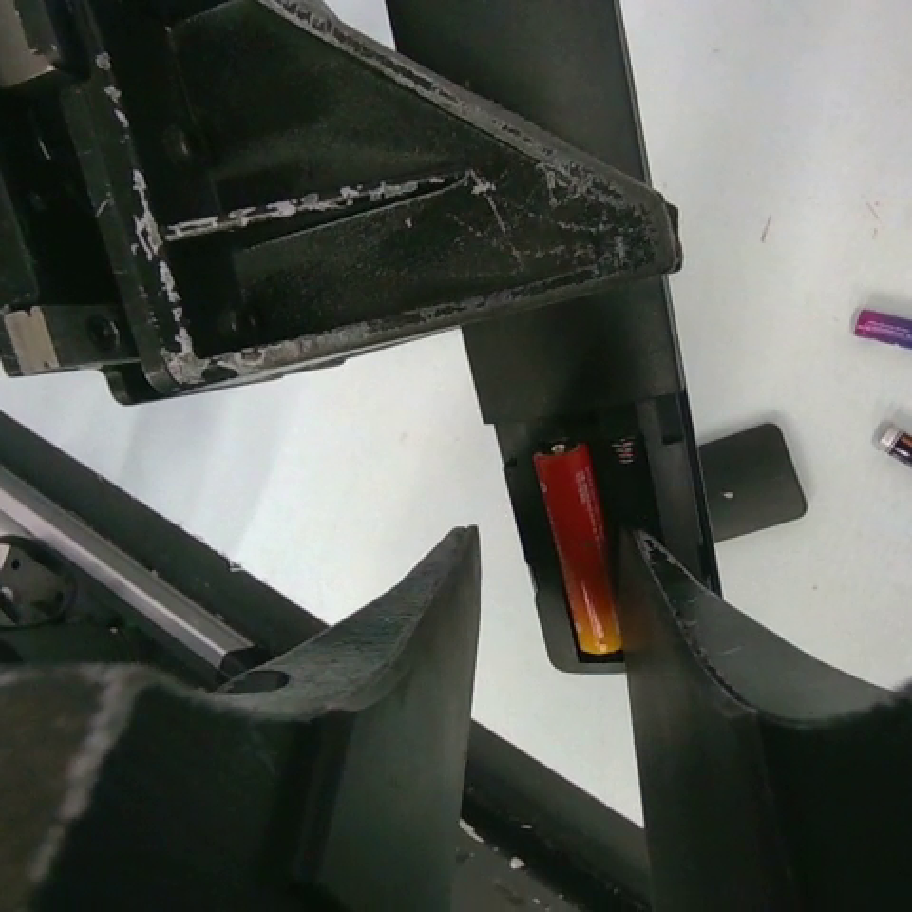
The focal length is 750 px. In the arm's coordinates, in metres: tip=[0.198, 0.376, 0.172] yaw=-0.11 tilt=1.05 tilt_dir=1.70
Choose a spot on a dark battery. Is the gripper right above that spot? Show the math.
Dark battery: pixel (895, 441)
Spot straight below the gripper: (549, 544)
Error right in the image ≈ 0.071 m
Error up in the image ≈ 0.036 m
Image right, in the arm's axes = (cos(yaw), sin(yaw)) = (cos(-0.11), sin(-0.11)) = (0.994, -0.110)
Image up, in the arm's axes = (-sin(yaw), cos(yaw)) = (0.110, 0.994)
Move = error right × image right + error up × image up = 0.071 × (0.994, -0.110) + 0.036 × (0.110, 0.994) = (0.075, 0.028) m
New position = tip + move = (0.198, 0.376) + (0.075, 0.028) = (0.273, 0.404) m
Length of the move = √(0.075² + 0.028²) = 0.080 m
Lined up (within 0.02 m)? 0.080 ≥ 0.02, so no
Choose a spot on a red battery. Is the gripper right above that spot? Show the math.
Red battery: pixel (567, 470)
Spot straight below the gripper: (549, 544)
Error right in the image ≈ 0.010 m
Error up in the image ≈ 0.013 m
Image right, in the arm's axes = (cos(yaw), sin(yaw)) = (cos(-0.11), sin(-0.11)) = (0.994, -0.110)
Image up, in the arm's axes = (-sin(yaw), cos(yaw)) = (0.110, 0.994)
Move = error right × image right + error up × image up = 0.010 × (0.994, -0.110) + 0.013 × (0.110, 0.994) = (0.011, 0.012) m
New position = tip + move = (0.198, 0.376) + (0.011, 0.012) = (0.209, 0.388) m
Length of the move = √(0.011² + 0.012²) = 0.016 m
Lined up (within 0.02 m)? 0.016 < 0.02, so yes
